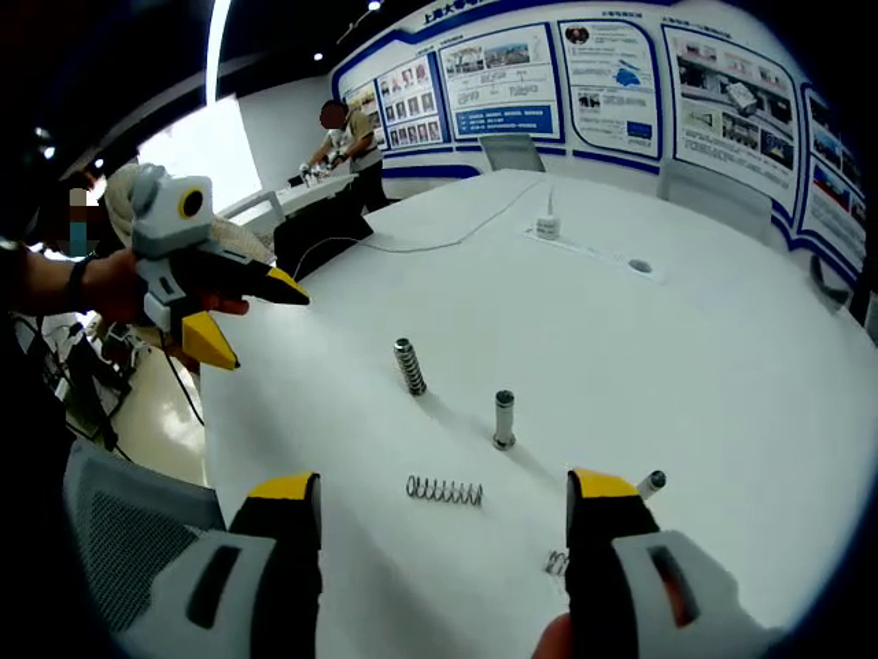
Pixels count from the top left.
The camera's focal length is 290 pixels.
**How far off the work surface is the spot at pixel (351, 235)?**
20 mm

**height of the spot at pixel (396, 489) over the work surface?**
0 mm

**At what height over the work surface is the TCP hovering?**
72 mm

